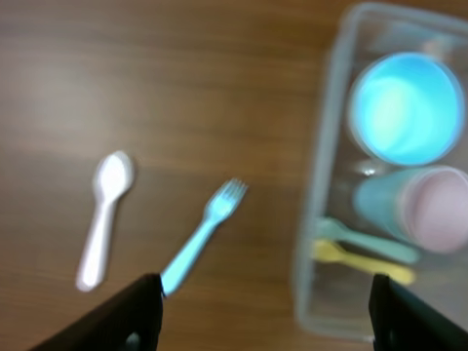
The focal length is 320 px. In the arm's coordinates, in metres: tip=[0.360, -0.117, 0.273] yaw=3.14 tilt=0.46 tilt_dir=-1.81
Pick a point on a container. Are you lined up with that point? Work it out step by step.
Container: at (386, 29)
Spot straight below the gripper: (239, 201)
Gap right in the picture ≈ 0.148 m
Gap up in the picture ≈ 0.184 m
Picture right, in the arm's axes = (cos(yaw), sin(yaw)) = (cos(3.14), sin(3.14)) = (-1.000, 0.002)
Picture up, in the arm's axes = (-sin(yaw), cos(yaw)) = (-0.002, -1.000)
Move = gap right × picture right + gap up × picture up = 0.148 × (-1.000, 0.002) + 0.184 × (-0.002, -1.000) = (-0.148, -0.184) m
Target = tip + move = (0.360, -0.117) + (-0.148, -0.184) = (0.212, -0.301) m
Length of the move = √((-0.148)² + (-0.184)²) = 0.236 m
Lined up (within 0.02 m)? 0.236 ≥ 0.02, so no
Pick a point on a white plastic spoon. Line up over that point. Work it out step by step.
White plastic spoon: at (113, 179)
Spot straight below the gripper: (239, 201)
Gap right in the picture ≈ -0.143 m
Gap up in the picture ≈ 0.026 m
Picture right, in the arm's axes = (cos(yaw), sin(yaw)) = (cos(3.14), sin(3.14)) = (-1.000, 0.002)
Picture up, in the arm's axes = (-sin(yaw), cos(yaw)) = (-0.002, -1.000)
Move = gap right × picture right + gap up × picture up = -0.143 × (-1.000, 0.002) + 0.026 × (-0.002, -1.000) = (0.143, -0.026) m
Target = tip + move = (0.360, -0.117) + (0.143, -0.026) = (0.503, -0.143) m
Length of the move = √(0.143² + (-0.026)²) = 0.145 m
Already lined up (within 0.02 m)? 0.145 ≥ 0.02, so no
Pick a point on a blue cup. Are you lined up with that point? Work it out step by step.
Blue cup: at (408, 103)
Spot straight below the gripper: (239, 201)
Gap right in the picture ≈ 0.202 m
Gap up in the picture ≈ 0.120 m
Picture right, in the arm's axes = (cos(yaw), sin(yaw)) = (cos(3.14), sin(3.14)) = (-1.000, 0.002)
Picture up, in the arm's axes = (-sin(yaw), cos(yaw)) = (-0.002, -1.000)
Move = gap right × picture right + gap up × picture up = 0.202 × (-1.000, 0.002) + 0.120 × (-0.002, -1.000) = (-0.202, -0.120) m
Target = tip + move = (0.360, -0.117) + (-0.202, -0.120) = (0.158, -0.237) m
Length of the move = √((-0.202)² + (-0.120)²) = 0.235 m
Lined up (within 0.02 m)? 0.235 ≥ 0.02, so no
